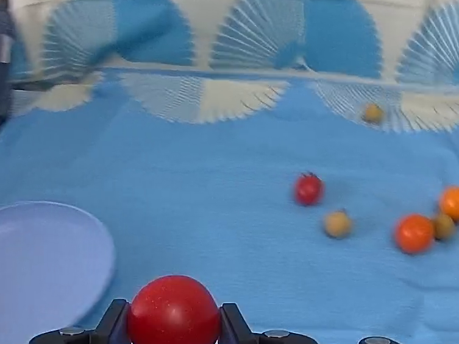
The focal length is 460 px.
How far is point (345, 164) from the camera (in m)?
0.49
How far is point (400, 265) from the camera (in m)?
0.36
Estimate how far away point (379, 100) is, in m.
0.58
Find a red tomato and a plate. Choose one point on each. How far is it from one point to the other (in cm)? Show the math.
Red tomato: pixel (174, 326), depth ≈ 12.0 cm
Plate: pixel (22, 266), depth ≈ 40.7 cm
Gap in the image plane ≈ 14.6 cm
Depth gap = 40.7 - 12.0 = 28.7 cm
Distance = √(gap in the image plane² + depth gap²) = √(14.6² + 28.7²) = 32.2 cm
